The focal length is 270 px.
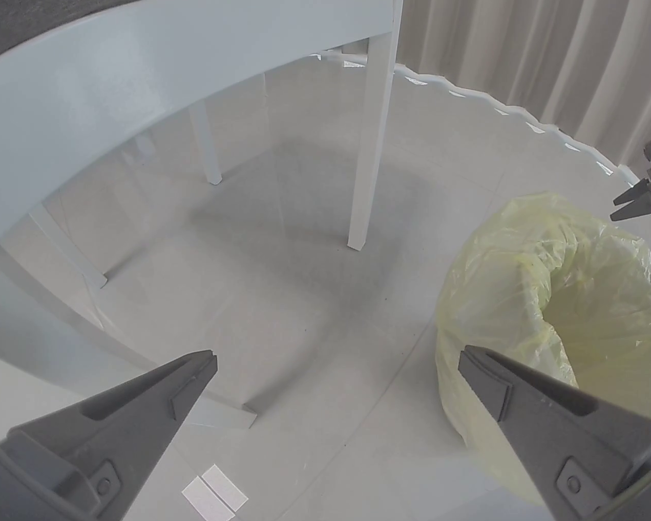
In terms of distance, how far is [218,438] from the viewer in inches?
11.90

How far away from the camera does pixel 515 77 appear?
0.81m

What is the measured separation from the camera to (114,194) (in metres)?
0.56

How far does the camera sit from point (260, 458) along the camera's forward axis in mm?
293

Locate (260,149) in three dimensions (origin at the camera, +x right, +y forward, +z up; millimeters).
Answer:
(-177, 668, 297)

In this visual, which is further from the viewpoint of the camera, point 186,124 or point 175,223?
point 186,124

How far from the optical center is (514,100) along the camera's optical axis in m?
0.89

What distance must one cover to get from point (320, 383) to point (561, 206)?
1.165 ft

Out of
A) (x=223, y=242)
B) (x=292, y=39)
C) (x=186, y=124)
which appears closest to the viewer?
(x=292, y=39)

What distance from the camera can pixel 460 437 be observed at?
1.007 ft

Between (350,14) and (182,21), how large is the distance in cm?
12.7

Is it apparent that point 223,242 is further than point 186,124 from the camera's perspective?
No

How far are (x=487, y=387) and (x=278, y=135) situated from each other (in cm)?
78.0

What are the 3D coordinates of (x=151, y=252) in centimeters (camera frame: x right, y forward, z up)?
(-33.8, 46.3, 0.7)

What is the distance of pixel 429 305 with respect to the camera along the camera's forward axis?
420 millimetres

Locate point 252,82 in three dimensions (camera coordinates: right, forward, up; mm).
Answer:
(-334, 1005, 789)

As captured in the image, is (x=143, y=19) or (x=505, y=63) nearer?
(x=143, y=19)

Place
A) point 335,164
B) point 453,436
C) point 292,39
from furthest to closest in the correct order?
1. point 335,164
2. point 453,436
3. point 292,39

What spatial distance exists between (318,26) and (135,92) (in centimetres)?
10.8

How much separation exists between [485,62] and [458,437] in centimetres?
135.9

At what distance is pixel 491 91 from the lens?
3.109 feet

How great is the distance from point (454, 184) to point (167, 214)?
679 mm

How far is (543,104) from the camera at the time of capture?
2.622 feet
